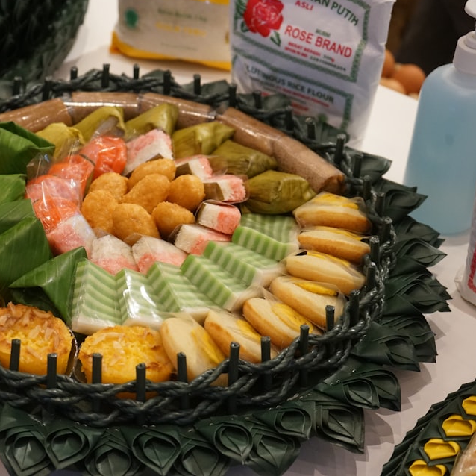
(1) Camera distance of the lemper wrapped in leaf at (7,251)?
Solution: about 83.9 cm
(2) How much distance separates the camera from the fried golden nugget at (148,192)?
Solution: about 89.9 cm
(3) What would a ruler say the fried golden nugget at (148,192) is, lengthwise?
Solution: about 3.7 cm
